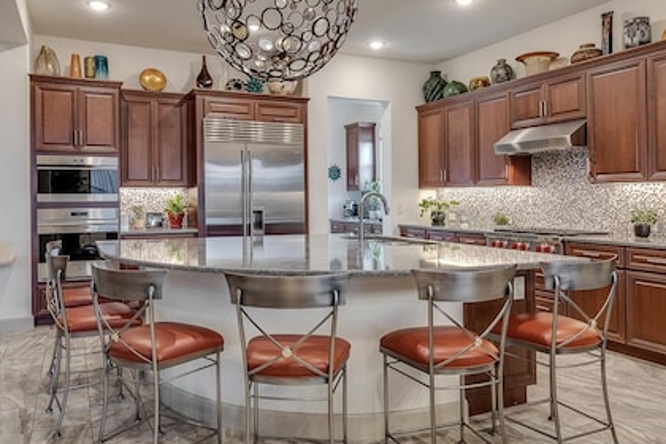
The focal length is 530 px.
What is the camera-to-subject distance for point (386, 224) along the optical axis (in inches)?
290

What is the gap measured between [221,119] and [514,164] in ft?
10.7

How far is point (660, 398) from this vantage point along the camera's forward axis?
350cm

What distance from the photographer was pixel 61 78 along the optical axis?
518cm

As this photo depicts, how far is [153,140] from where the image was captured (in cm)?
589

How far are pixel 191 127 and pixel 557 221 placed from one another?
4114 mm

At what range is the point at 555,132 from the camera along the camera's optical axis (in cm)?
526

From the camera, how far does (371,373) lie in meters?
2.75

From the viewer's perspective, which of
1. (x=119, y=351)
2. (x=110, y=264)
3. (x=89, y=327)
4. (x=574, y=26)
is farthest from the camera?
(x=574, y=26)

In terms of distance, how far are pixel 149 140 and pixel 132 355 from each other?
4045mm

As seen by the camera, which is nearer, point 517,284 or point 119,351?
point 119,351

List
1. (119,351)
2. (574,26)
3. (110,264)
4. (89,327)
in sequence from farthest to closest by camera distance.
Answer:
1. (574,26)
2. (110,264)
3. (89,327)
4. (119,351)

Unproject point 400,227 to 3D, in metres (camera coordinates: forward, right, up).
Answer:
(7.19, 0.87, -0.08)

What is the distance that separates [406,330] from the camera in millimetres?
2586

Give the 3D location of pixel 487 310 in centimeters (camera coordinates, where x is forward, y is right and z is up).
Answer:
(304, 85, -49)

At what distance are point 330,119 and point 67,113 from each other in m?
4.89

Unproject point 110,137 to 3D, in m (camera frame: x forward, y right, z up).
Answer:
(5.45, -2.35, 0.89)

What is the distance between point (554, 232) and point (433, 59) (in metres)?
2.99

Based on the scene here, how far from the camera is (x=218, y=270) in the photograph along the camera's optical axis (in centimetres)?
236

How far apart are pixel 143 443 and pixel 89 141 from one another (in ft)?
12.1

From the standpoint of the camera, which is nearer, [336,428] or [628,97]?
[336,428]

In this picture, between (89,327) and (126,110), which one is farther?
(126,110)

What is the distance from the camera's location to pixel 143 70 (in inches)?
239
